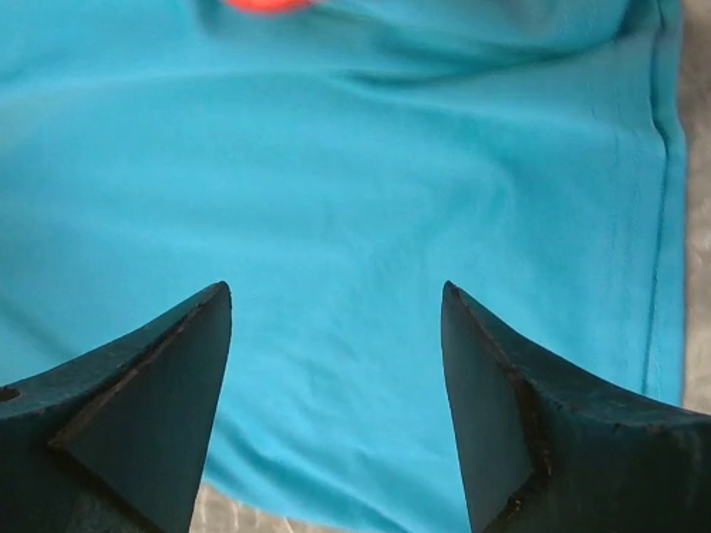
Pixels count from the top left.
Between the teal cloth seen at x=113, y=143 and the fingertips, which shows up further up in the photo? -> The teal cloth seen at x=113, y=143
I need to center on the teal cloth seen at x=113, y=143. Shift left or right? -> Left
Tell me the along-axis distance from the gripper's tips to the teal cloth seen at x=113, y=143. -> Around 5.9 in
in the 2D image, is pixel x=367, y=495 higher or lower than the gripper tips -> Lower
